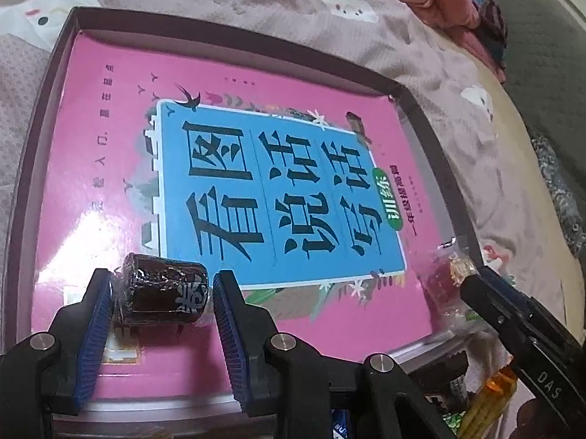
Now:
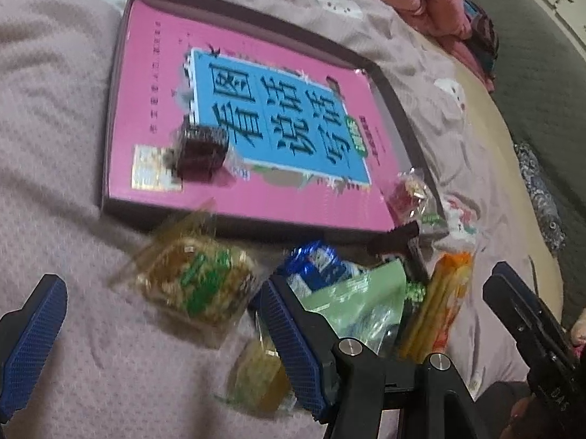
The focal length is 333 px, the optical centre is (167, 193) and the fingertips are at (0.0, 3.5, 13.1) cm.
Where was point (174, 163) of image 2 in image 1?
[123, 320]
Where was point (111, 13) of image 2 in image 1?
[40, 63]
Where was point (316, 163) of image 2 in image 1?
[339, 263]
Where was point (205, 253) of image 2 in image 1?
out of view
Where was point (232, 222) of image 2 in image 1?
[204, 430]
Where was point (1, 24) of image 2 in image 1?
out of view
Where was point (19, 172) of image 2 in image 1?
out of view
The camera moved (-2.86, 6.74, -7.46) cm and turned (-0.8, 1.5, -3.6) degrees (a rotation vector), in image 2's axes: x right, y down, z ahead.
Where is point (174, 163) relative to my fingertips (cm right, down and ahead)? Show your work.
Same point in image 1: (123, 320)
Lens distortion: small
Without the rotation = (123, 320) rotated by (0.8, -1.5, 3.6) degrees = (107, 312)
Disparity in y = 312 - 163 = 149 px
Pixels from centre = 312 - 193 = 119 px
Depth = (focal length × move down - pixels from centre × move ahead) / disparity = (333 × 6.74 - 119 × (-7.46)) / 149 = (2244.42 - (-887.74)) / 149 = 3132.16 / 149 = 21.0 cm
Right of the camera = (x - centre x) × depth / focal length = (174 - 167) × 21.0 / 333 = 0.4 cm
Down from the camera = (y - centre y) × depth / focal length = (163 - 193) × 21.0 / 333 = -1.9 cm
Offset = (right, down, depth) - fingertips = (0.4, -1.9, 21.0) - (0.0, 3.5, 13.1) = (0.4, -5.4, 7.9) cm
Between the fingers? no
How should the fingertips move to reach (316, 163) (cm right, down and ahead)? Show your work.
Same point in image 1: (339, 263)
Lens distortion: too large to triangulate
Depth by eye ≈ 24.6 cm
Right of the camera ≈ 11.9 cm
Down from the camera ≈ -2.4 cm
Offset = (right, down, depth) - fingertips = (11.9, -2.4, 24.6) - (0.0, 3.5, 13.1) = (11.9, -5.9, 11.5) cm
Between the fingers? no
